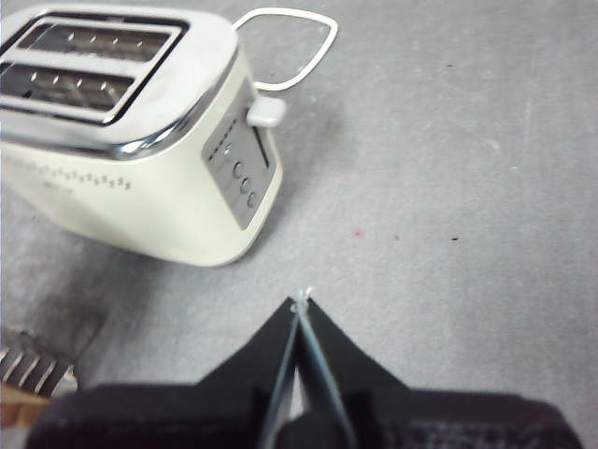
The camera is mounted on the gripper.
Does the hand's line of travel pass the button @ x=246, y=184 at a distance of 31 mm or less?
=> No
Does the hand's line of travel pass the toaster at a distance of 50 mm or less?
=> No
From the fingertips, how far forward (along the gripper axis) is the toaster? Answer in millimeters. No need to be exact.
=> Roughly 165 mm.
Still short of the button @ x=246, y=184 after the jaws advance 100 mm straight ahead?
=> Yes
